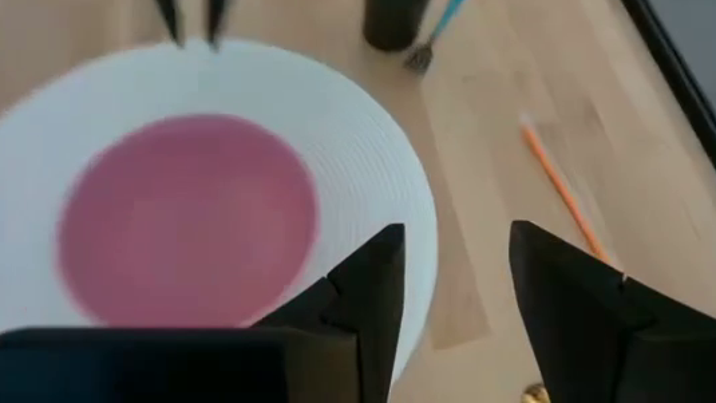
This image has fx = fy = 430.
1. To drag the orange stick at (560, 190) away from the blue-handled fork at (438, 26), should I pull it rightward in the picture?
yes
2. If the orange stick at (560, 190) and the blue-handled fork at (438, 26) exchange spots in this image, where does the blue-handled fork at (438, 26) sit relative to the orange stick at (560, 190), left or right?
right
